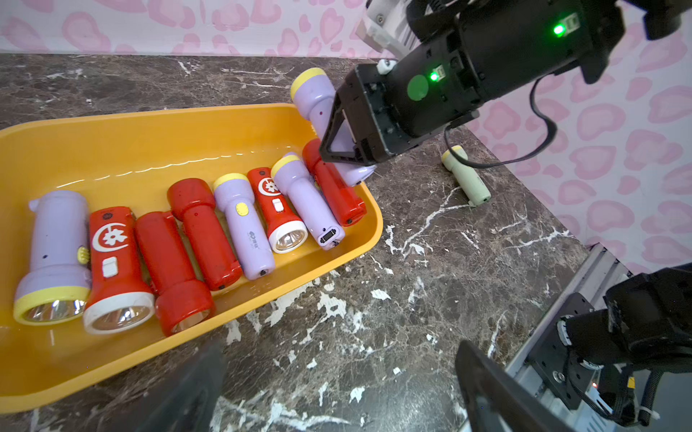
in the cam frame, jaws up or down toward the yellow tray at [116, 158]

up

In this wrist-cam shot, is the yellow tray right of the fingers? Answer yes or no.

no

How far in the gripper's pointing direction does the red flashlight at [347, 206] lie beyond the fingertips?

19.5 centimetres

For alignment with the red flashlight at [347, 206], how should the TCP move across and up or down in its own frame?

1.0 centimetres right / 3.1 centimetres down

